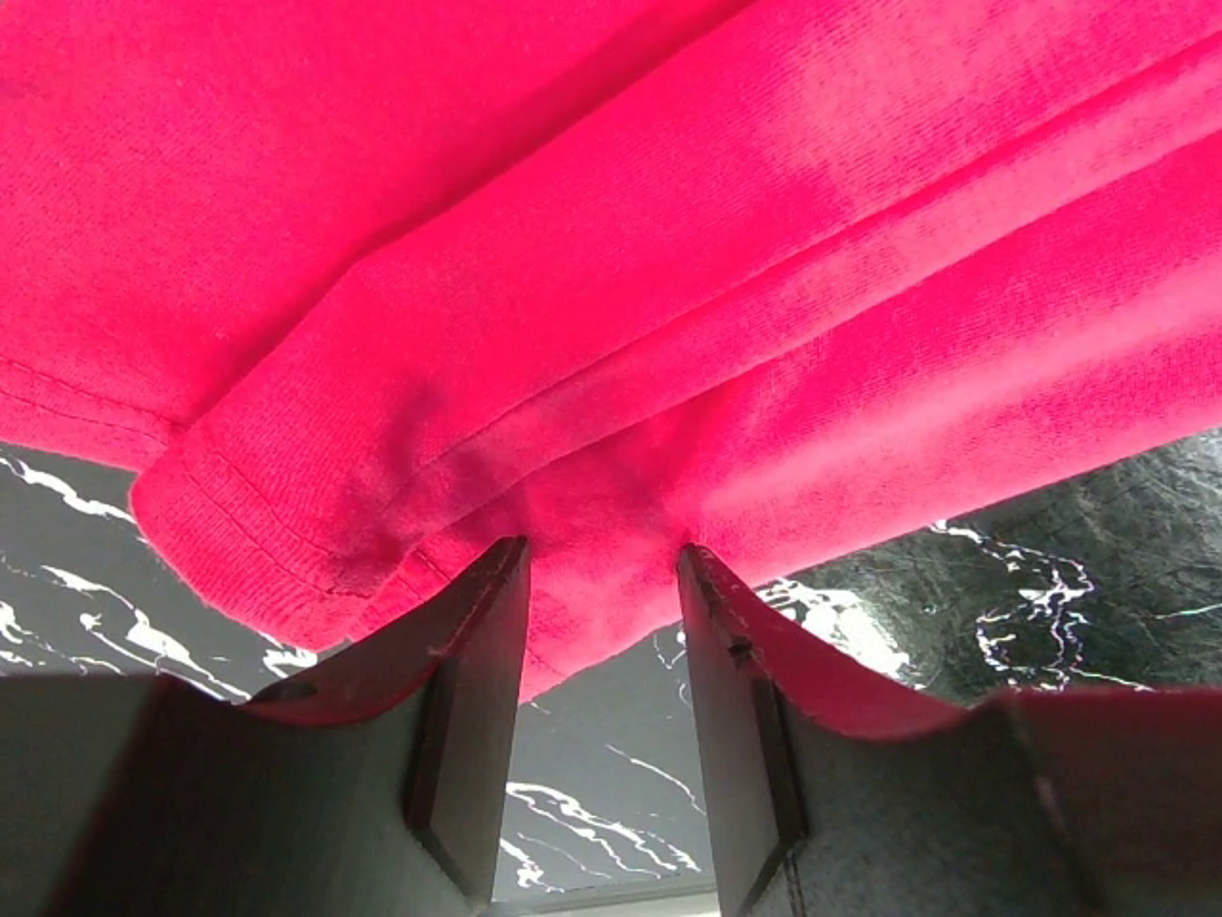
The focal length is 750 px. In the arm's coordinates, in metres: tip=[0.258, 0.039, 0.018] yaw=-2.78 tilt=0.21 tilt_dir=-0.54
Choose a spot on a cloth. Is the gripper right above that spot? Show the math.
Cloth: pixel (783, 285)
Spot straight below the gripper: (604, 562)
Error right in the picture ~ 0.027 m
Error up in the picture ~ 0.062 m
Picture right, in the arm's axes = (cos(yaw), sin(yaw)) = (cos(-2.78), sin(-2.78)) = (-0.935, -0.354)
Picture up, in the arm's axes = (-sin(yaw), cos(yaw)) = (0.354, -0.935)
Move = error right * picture right + error up * picture up = 0.027 * (-0.935, -0.354) + 0.062 * (0.354, -0.935) = (-0.003, -0.068) m
Goal = tip + move = (0.258, 0.039) + (-0.003, -0.068) = (0.255, -0.029) m
Distance to move = sqrt((-0.003)**2 + (-0.068)**2) = 0.068 m
Lined up (within 0.02 m)? 0.068 >= 0.02, so no
